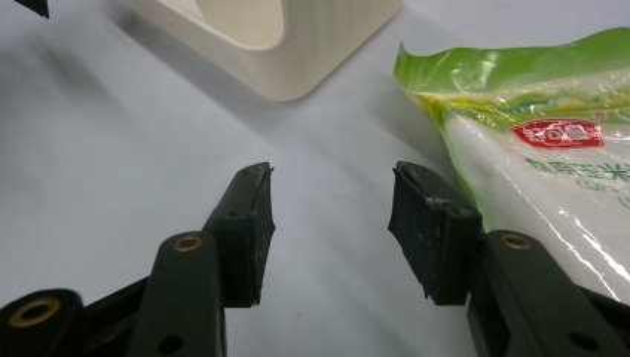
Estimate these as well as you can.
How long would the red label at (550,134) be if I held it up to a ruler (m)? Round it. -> 0.04 meters.
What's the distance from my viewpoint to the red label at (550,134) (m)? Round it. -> 0.15 meters.
